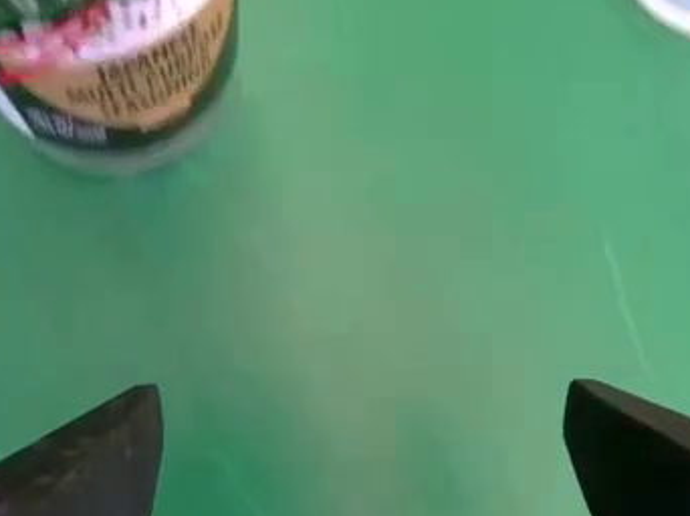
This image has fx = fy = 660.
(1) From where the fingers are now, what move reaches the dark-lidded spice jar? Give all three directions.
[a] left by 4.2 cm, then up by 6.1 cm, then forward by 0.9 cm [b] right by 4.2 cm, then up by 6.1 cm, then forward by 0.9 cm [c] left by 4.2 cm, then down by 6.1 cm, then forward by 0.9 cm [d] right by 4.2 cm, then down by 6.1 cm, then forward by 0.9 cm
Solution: [a] left by 4.2 cm, then up by 6.1 cm, then forward by 0.9 cm
